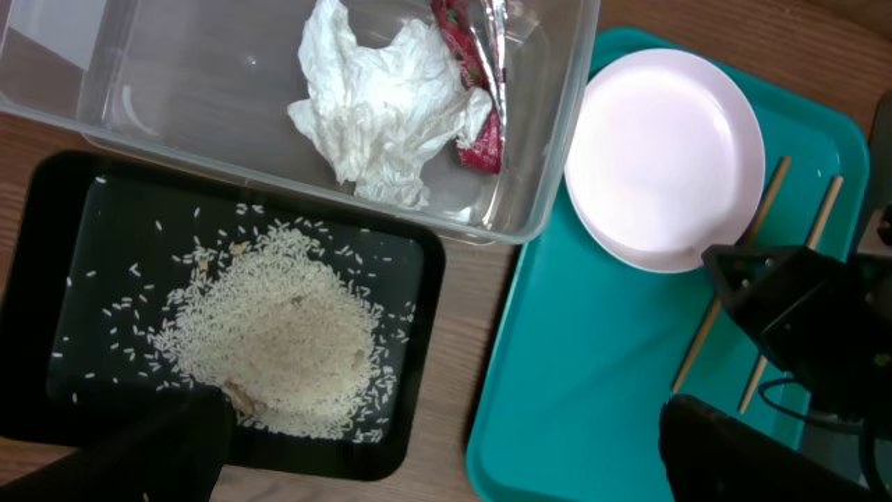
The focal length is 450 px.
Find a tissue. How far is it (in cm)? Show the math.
Pixel: (388, 109)
Edges: (309, 89), (478, 130)
Size in pixels = √((478 − 309)² + (130 − 89)²) = 174 px
Physical size ≈ 12.4 cm
Distance = focal length × physical size ÷ size in pixels = 450 × 12.4 ÷ 174 = 32.1 cm
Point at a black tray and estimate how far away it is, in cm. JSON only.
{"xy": [88, 230], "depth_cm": 32.0}
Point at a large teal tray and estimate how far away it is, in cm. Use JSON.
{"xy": [602, 318], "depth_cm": 39.1}
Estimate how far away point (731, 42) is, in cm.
41.1
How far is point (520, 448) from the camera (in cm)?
37.9
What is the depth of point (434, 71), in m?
0.343
